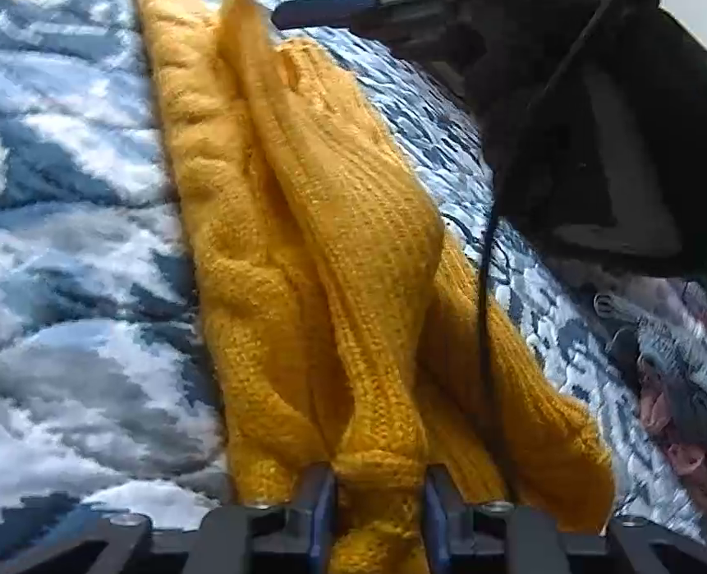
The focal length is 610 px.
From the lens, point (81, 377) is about 141 millimeters away.
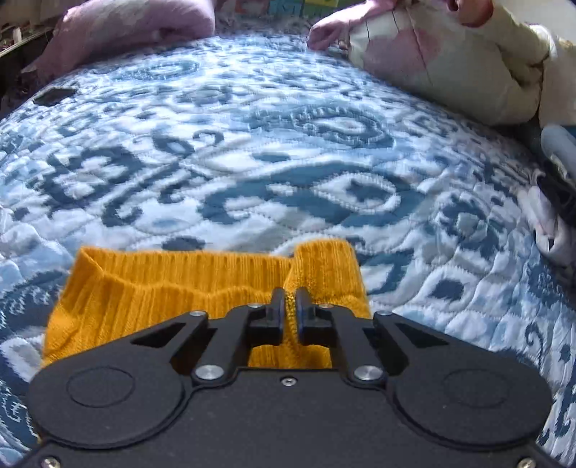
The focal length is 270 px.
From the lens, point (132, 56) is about 570 millimeters away.
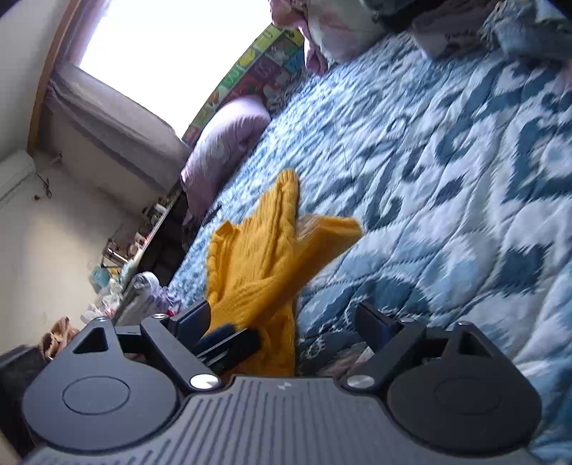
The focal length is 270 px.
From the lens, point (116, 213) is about 2184 millimeters away.
